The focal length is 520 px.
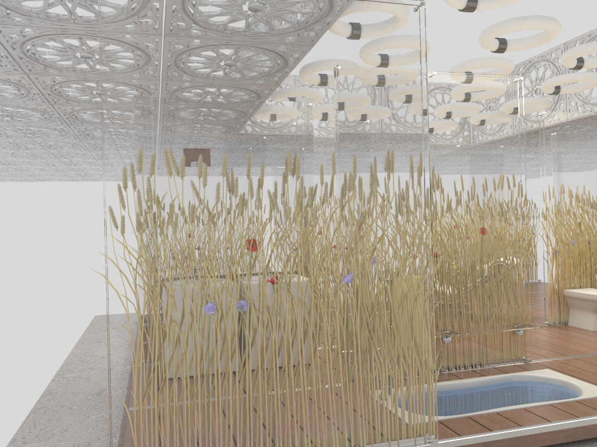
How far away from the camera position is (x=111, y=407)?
8.32ft

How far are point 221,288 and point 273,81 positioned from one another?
1.14m

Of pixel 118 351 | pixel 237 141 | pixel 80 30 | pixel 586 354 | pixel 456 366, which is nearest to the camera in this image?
pixel 118 351

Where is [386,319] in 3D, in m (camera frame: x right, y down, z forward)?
(0.50, 0.55, 2.94)

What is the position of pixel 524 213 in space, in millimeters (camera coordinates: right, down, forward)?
(2044, -87, 4677)

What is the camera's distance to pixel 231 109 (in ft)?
8.90

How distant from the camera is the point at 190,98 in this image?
105 inches

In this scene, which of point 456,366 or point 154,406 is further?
point 456,366

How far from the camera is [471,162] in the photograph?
4.53m

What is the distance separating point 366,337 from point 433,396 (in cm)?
56

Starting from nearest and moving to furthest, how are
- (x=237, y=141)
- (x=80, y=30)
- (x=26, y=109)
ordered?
(x=237, y=141) → (x=80, y=30) → (x=26, y=109)

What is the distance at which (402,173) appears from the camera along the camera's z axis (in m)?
2.98

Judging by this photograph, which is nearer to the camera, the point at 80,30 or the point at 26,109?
the point at 80,30

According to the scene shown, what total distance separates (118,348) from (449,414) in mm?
2326

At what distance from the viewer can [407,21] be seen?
3.00m

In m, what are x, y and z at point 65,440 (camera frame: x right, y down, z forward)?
(-1.64, 1.54, 3.65)

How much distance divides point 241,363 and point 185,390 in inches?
12.3

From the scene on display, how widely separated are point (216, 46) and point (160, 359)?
163cm

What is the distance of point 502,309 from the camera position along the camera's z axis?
181 inches

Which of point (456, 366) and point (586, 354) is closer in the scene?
point (456, 366)

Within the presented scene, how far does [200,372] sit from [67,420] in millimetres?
2055

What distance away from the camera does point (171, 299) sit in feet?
8.59

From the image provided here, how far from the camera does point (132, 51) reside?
2581 mm
